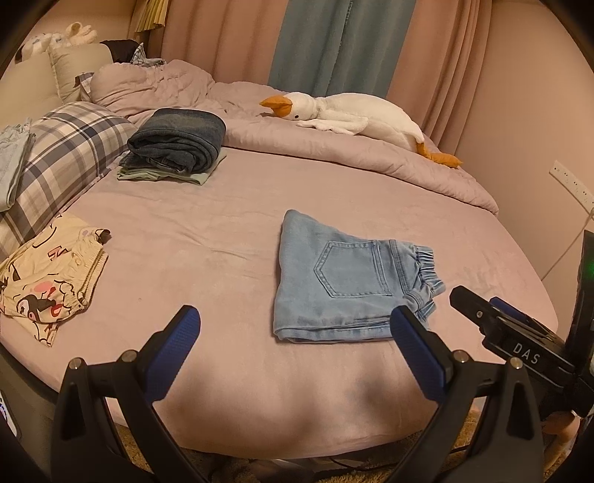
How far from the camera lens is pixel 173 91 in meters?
0.716

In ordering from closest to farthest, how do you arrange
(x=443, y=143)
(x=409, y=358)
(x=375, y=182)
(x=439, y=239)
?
1. (x=409, y=358)
2. (x=439, y=239)
3. (x=375, y=182)
4. (x=443, y=143)

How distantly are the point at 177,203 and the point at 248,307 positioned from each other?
0.861ft

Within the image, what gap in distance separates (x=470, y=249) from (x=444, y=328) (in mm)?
343

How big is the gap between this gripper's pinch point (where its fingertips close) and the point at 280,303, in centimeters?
14.7

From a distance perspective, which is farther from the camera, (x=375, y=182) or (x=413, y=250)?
(x=375, y=182)

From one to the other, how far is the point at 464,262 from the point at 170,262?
2.011ft

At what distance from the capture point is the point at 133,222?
32.9cm

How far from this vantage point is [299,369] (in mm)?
224

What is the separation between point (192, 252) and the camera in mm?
317

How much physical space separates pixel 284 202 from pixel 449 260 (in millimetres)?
398

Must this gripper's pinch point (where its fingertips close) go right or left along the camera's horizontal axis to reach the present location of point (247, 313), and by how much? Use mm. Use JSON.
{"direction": "left", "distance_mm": 61}

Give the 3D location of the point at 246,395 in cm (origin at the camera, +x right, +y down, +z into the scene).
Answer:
(-5.3, 15.8, 19.2)

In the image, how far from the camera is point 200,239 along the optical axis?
13.44 inches

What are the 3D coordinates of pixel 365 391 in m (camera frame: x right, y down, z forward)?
(0.079, 0.170, 0.213)

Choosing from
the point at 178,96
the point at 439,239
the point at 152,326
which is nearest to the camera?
the point at 152,326

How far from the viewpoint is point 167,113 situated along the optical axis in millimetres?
456

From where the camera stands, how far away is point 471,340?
282 mm

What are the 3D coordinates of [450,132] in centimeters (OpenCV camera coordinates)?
(123.8, -88.8, 137.2)

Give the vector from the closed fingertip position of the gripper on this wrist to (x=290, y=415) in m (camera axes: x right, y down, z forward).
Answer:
(-0.007, 0.141, 0.053)

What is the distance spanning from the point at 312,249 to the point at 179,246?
20.6 centimetres

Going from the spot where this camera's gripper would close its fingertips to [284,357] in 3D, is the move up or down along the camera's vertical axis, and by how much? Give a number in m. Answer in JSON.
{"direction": "down", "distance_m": 0.094}

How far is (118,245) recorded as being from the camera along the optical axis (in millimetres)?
286

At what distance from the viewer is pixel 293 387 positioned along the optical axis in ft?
0.682

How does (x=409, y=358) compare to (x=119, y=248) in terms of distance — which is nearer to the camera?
(x=409, y=358)

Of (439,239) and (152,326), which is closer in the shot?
(152,326)

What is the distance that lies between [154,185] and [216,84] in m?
0.949
